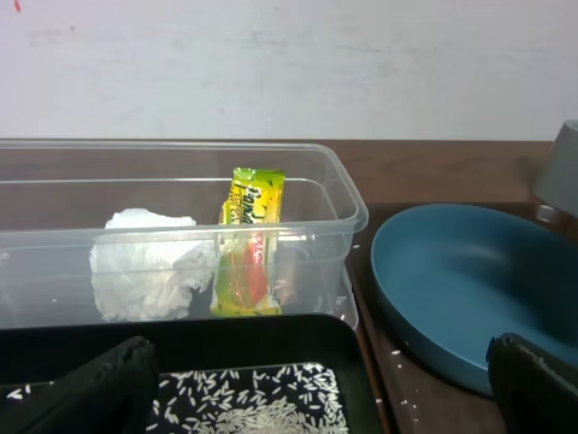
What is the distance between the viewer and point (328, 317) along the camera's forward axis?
0.847ft

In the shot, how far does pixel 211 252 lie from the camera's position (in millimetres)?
244

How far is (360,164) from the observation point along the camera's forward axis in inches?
21.59

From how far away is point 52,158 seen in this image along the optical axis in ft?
1.077

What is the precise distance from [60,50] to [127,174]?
27.7 centimetres

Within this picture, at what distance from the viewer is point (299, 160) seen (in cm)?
34.7

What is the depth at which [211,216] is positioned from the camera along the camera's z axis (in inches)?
14.59

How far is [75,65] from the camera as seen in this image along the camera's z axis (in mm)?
518

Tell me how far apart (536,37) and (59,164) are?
2.156ft

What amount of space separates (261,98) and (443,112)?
0.292 metres

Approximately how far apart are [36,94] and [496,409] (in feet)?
2.015

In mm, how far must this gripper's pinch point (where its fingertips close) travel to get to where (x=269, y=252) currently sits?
156

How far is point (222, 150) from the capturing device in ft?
1.118

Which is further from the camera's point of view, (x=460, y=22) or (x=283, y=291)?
(x=460, y=22)

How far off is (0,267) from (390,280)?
26.7 centimetres

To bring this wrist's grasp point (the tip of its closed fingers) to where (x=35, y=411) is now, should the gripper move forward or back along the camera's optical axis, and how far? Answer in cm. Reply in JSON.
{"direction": "back", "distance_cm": 3.4}

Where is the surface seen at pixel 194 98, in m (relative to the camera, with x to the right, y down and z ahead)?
(-0.130, -0.165, 0.557)

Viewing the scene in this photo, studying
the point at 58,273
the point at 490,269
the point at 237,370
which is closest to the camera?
the point at 58,273

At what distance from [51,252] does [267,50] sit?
0.406 meters

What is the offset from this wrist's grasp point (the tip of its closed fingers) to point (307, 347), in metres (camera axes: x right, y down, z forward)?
(0.006, 0.056, 0.173)

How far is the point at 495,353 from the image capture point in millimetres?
91

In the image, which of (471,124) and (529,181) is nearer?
(529,181)

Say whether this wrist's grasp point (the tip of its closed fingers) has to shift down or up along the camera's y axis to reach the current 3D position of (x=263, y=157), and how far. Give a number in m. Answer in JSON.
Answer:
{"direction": "up", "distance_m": 0.086}

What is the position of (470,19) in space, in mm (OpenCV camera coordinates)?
(263, -286, 544)

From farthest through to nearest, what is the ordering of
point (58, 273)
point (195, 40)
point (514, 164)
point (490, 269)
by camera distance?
point (514, 164) → point (195, 40) → point (490, 269) → point (58, 273)

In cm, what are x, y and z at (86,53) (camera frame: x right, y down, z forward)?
(-25.4, -20.6, 51.2)

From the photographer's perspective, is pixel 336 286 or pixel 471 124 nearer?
pixel 336 286
